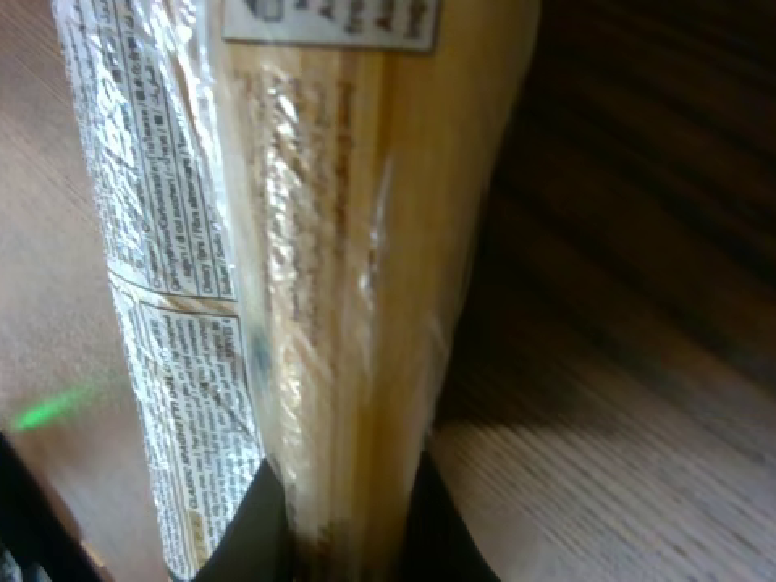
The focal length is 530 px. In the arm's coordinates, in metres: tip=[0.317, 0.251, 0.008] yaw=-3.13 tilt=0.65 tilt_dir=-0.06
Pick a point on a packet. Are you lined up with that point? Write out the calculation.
Packet: pixel (320, 243)
Spot straight below the gripper: (407, 423)
Gap right in the picture: about 0.011 m (measured parallel to the ground, though from here the point appears left of the landing spot)
Gap up in the picture: about 0.051 m
Picture right, in the arm's axes = (cos(yaw), sin(yaw)) = (cos(-3.13), sin(-3.13)) = (-1.000, -0.012)
Picture up, in the arm's axes = (-sin(yaw), cos(yaw)) = (0.012, -1.000)
Move = gap right * picture right + gap up * picture up = 0.011 * (-1.000, -0.012) + 0.051 * (0.012, -1.000) = (-0.010, -0.051) m
New position = tip + move = (0.317, 0.251) + (-0.010, -0.051) = (0.307, 0.200) m
Distance to move = sqrt((-0.010)^2 + (-0.051)^2) = 0.052 m
Lined up (within 0.02 m)? 0.052 >= 0.02, so no
